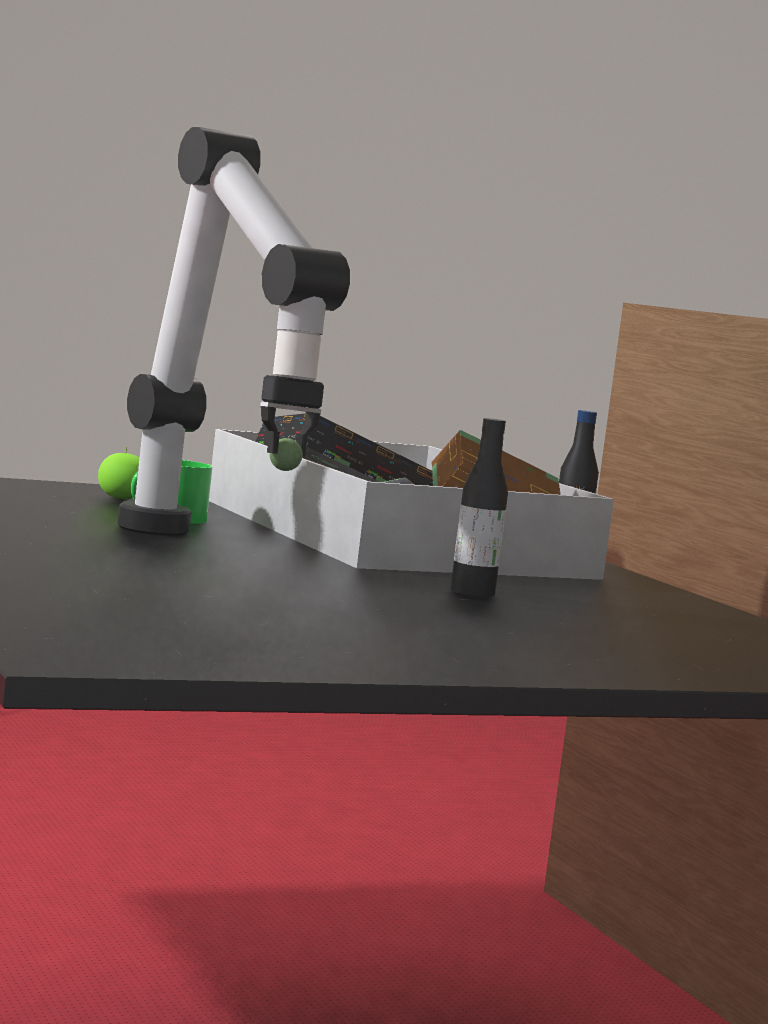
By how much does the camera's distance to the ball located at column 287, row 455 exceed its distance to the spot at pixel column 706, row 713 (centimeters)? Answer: Just about 40 cm.
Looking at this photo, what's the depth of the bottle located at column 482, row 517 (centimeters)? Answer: 243 cm, roughly.
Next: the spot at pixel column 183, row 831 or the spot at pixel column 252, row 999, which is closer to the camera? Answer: I'd say the spot at pixel column 252, row 999.
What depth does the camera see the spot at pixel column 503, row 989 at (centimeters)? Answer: The camera is 310 cm from the spot at pixel column 503, row 989.
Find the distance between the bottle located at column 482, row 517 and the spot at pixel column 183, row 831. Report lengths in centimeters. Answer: About 156 cm, straight-line.
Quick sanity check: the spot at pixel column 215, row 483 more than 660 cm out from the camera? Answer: no
